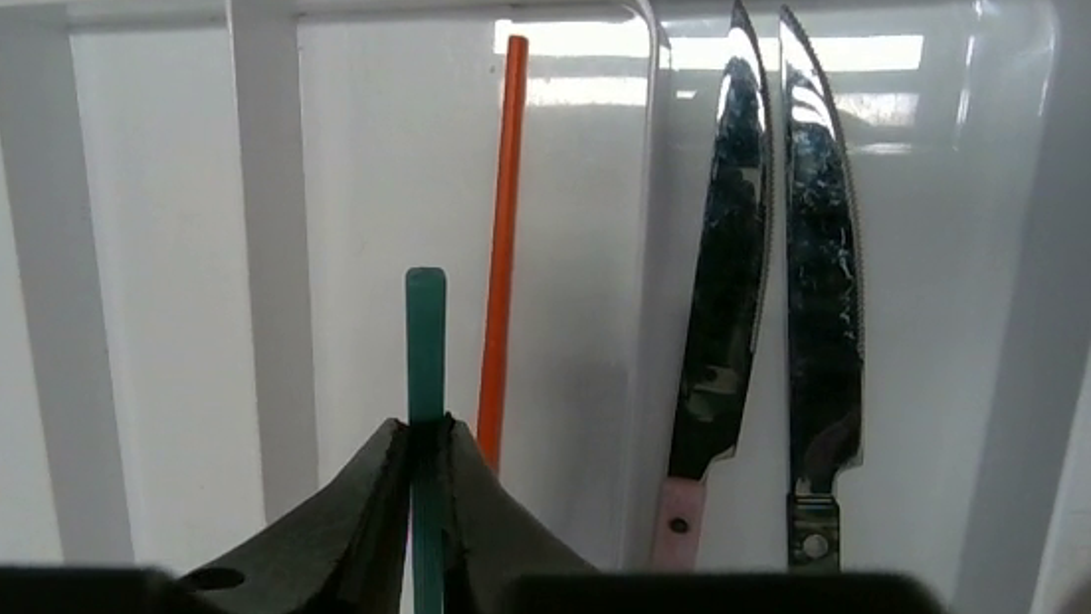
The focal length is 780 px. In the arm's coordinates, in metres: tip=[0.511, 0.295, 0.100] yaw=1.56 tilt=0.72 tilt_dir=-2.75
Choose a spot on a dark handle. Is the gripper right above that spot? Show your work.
Dark handle: pixel (810, 515)
Where the gripper would land: (523, 351)
Offset right in the picture ~ 0.079 m
Offset up in the picture ~ -0.037 m
Picture right, in the arm's axes = (cos(yaw), sin(yaw)) = (cos(1.56), sin(1.56)) = (0.011, 1.000)
Picture up, in the arm's axes = (-sin(yaw), cos(yaw)) = (-1.000, 0.011)
Move = offset right * picture right + offset up * picture up = 0.079 * (0.011, 1.000) + (-0.037) * (-1.000, 0.011) = (0.038, 0.079) m
New position = tip + move = (0.511, 0.295) + (0.038, 0.079) = (0.549, 0.374) m
Distance to move = sqrt(0.038**2 + 0.079**2) = 0.088 m
Lined up (within 0.02 m)? 0.088 >= 0.02, so no
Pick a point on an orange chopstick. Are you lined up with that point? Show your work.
Orange chopstick: pixel (517, 52)
Where the gripper would land: (523, 351)
Offset right in the picture ~ -0.003 m
Offset up in the picture ~ 0.079 m
Picture right, in the arm's axes = (cos(yaw), sin(yaw)) = (cos(1.56), sin(1.56)) = (0.011, 1.000)
Picture up, in the arm's axes = (-sin(yaw), cos(yaw)) = (-1.000, 0.011)
Move = offset right * picture right + offset up * picture up = -0.003 * (0.011, 1.000) + 0.079 * (-1.000, 0.011) = (-0.079, -0.002) m
New position = tip + move = (0.511, 0.295) + (-0.079, -0.002) = (0.432, 0.293) m
Distance to move = sqrt((-0.079)**2 + (-0.002)**2) = 0.079 m
Lined up (within 0.02 m)? 0.079 >= 0.02, so no
